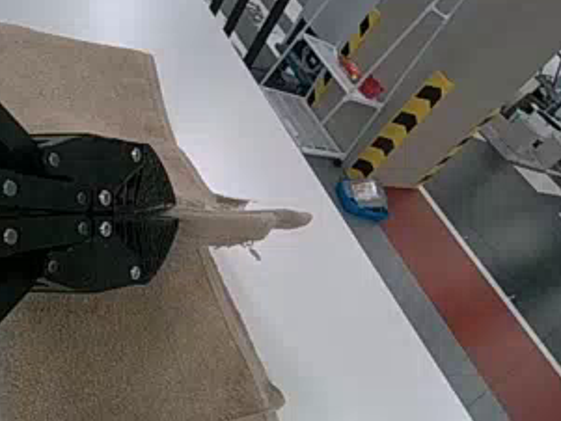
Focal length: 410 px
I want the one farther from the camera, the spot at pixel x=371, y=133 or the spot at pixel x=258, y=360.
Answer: The spot at pixel x=371, y=133 is further.
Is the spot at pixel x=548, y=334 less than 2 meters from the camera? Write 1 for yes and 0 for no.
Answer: 0
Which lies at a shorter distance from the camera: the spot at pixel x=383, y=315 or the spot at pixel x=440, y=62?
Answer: The spot at pixel x=383, y=315 sits closer.
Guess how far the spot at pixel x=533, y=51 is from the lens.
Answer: Somewhere near 2.15 meters.
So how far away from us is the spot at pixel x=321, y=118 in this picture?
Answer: Roughly 2.65 meters.
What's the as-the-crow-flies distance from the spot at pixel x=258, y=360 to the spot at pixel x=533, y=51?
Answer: Straight line: 2.53 meters.
